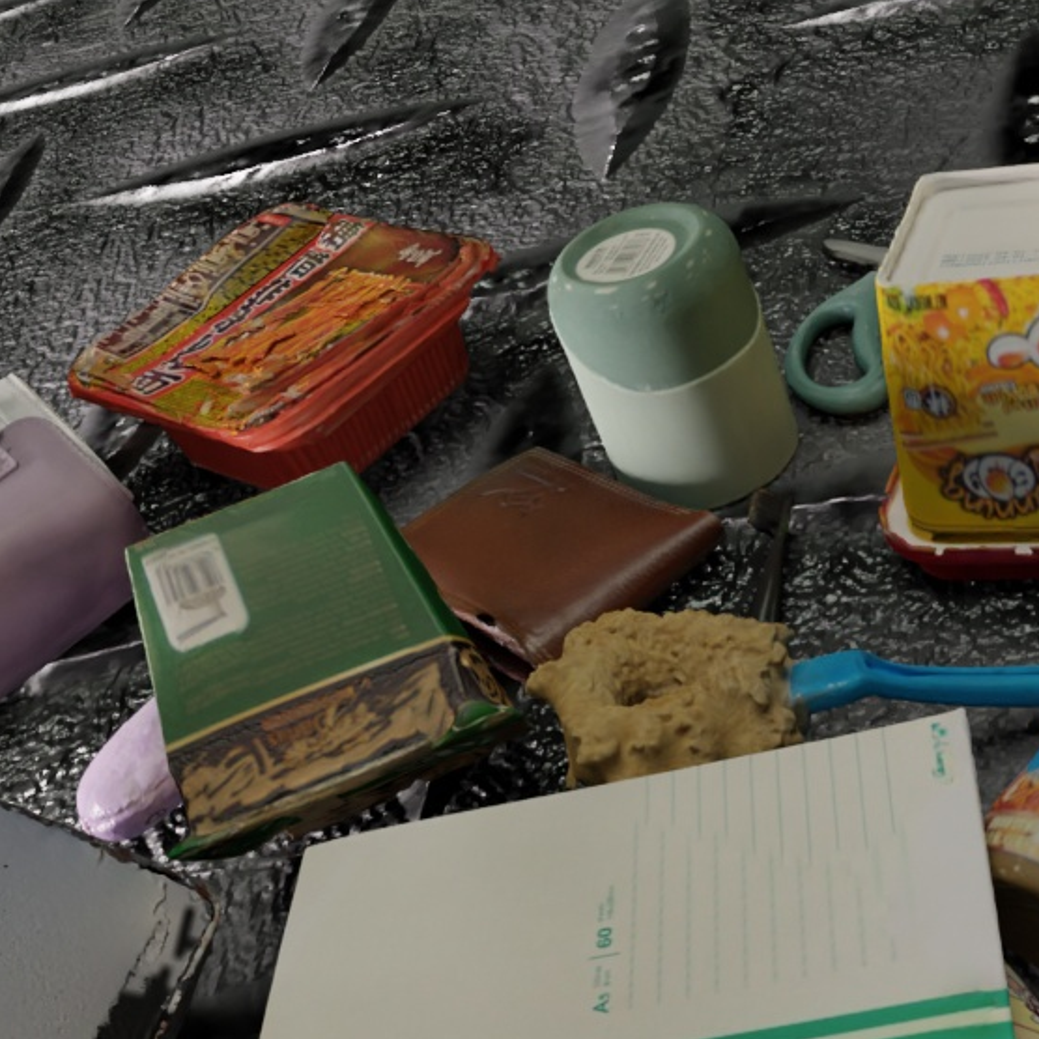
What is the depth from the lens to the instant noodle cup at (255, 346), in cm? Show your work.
Opposite edges: (194, 463), (478, 239)
Physical size parallel to the image plane ≈ 17.6 cm
Size in pixels = √((478 − 194)² + (463 − 239)²) = 362 px
Focal length ≈ 1710 px
Depth = focal length × physical size ÷ size in pixels = 1710 × 17.6 ÷ 362 = 83.1 cm
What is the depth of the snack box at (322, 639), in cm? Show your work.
Opposite edges: (176, 849), (520, 713)
Physical size parallel to the image plane ≈ 12.7 cm
Size in pixels = √((520 − 176)² + (849 − 713)²) = 370 px
Depth = focal length × physical size ÷ size in pixels = 1710 × 12.7 ÷ 370 = 58.7 cm
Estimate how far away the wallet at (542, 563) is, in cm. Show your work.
Opposite edges: (491, 657), (716, 515)
Physical size parallel to the image plane ≈ 10.9 cm
Size in pixels = √((716 − 491)² + (657 − 515)²) = 266 px
Depth = focal length × physical size ÷ size in pixels = 1710 × 10.9 ÷ 266 = 70.1 cm
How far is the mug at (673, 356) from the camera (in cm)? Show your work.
Opposite edges: (619, 213), (727, 505)
Physical size parallel to the image plane ≈ 13.2 cm
Size in pixels = √((727 − 619)² + (505 − 213)²) = 311 px
Depth = focal length × physical size ÷ size in pixels = 1710 × 13.2 ÷ 311 = 72.6 cm
